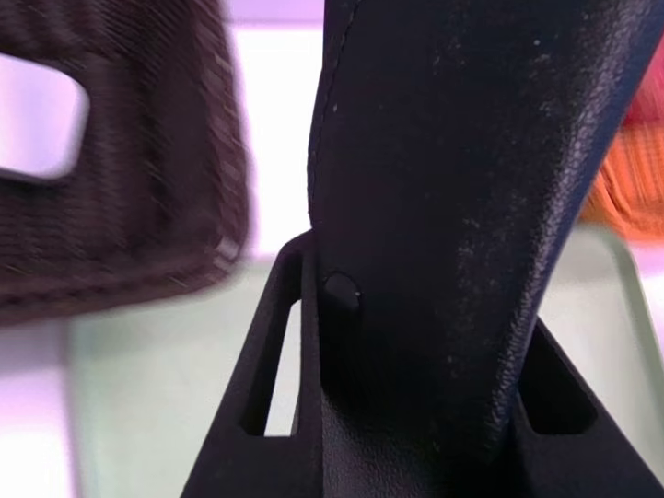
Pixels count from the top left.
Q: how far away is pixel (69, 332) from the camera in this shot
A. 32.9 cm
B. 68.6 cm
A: A. 32.9 cm
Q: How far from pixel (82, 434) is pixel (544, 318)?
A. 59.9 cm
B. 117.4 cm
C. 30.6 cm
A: C. 30.6 cm
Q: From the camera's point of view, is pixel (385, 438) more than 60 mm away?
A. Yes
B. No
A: A. Yes
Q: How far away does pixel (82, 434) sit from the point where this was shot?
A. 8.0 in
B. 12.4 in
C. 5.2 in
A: B. 12.4 in
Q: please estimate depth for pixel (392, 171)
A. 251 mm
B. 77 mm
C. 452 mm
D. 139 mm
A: B. 77 mm
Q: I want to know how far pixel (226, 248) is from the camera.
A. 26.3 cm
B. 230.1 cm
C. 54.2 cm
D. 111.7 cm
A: A. 26.3 cm
